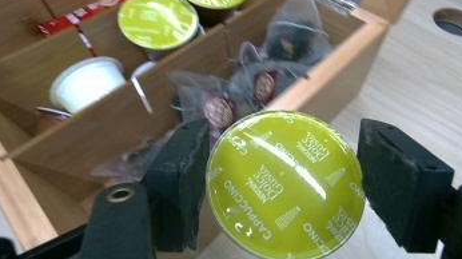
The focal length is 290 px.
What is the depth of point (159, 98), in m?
0.185
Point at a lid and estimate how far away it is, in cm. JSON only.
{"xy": [287, 196], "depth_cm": 8.1}
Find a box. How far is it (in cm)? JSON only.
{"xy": [35, 167], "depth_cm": 14.8}
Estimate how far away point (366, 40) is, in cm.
18.6
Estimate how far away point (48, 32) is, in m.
0.227
